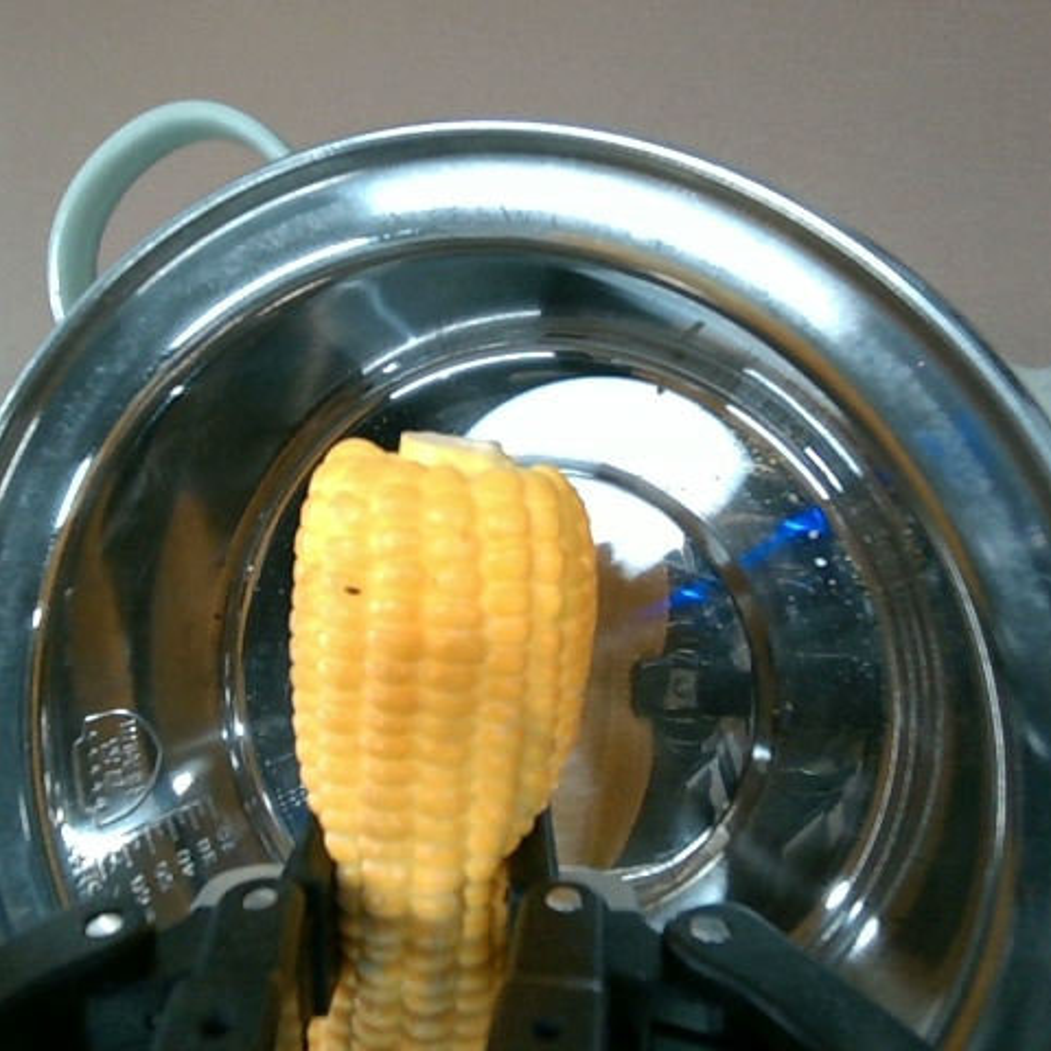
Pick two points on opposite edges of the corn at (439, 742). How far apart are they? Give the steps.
Real size ≈ 4.2 cm
Endpoints: (296, 742), (572, 742)
Size in the image = 572 - 296 = 276 px
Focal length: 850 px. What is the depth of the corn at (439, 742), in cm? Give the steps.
Depth = focal length * real size / size in the image = 850 * 4.2 / 276 = 12.9 cm
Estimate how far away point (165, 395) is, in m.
0.192
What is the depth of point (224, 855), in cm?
22.8
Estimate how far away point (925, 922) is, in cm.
16.6
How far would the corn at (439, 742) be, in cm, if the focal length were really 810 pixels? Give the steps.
Depth = focal length * real size / size in the image = 810 * 4.2 / 276 = 12.3 cm
